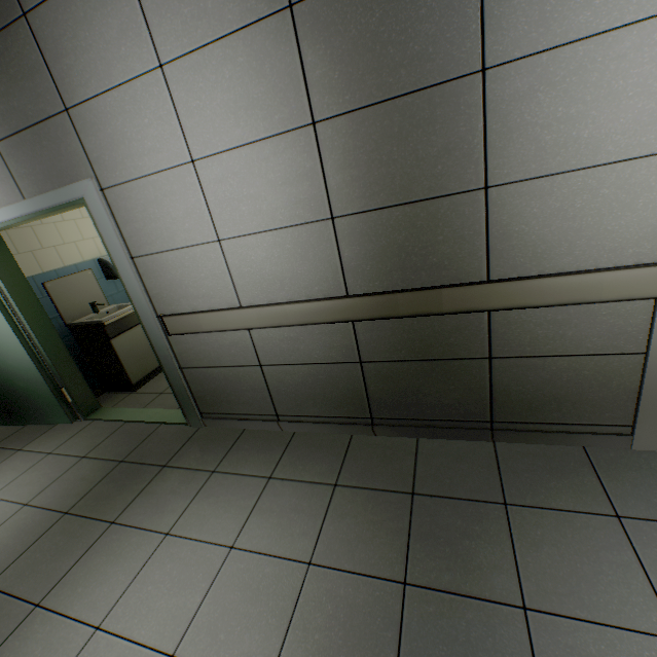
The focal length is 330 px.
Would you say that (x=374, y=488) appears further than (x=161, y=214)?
No

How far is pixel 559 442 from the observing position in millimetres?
2089

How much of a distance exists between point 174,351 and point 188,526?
53.1 inches

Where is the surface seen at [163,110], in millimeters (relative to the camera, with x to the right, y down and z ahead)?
(-974, -1290, 1944)

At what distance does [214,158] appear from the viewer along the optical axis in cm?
198

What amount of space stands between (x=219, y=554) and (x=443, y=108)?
2651 mm

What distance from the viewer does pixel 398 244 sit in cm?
188

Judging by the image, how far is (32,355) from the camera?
334 centimetres

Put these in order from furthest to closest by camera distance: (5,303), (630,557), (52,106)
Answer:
(5,303) → (52,106) → (630,557)

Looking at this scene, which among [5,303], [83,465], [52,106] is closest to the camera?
[52,106]

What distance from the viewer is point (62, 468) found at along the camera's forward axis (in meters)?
2.99

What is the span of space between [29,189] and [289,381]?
2.48 m

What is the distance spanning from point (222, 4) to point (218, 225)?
1091 mm

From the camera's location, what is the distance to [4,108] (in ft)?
7.43

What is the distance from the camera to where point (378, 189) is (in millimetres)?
1783

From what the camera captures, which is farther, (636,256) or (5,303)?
(5,303)

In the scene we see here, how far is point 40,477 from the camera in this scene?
2929 mm

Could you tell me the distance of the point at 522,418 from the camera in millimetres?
2118

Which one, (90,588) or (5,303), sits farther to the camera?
(5,303)

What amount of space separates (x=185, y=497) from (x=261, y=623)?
1094 mm

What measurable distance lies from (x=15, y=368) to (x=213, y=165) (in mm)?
3274

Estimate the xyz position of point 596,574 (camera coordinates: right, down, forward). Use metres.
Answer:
(1.18, 1.08, 1.46)

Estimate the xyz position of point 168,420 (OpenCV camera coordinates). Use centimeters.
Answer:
(-161, 92, 330)
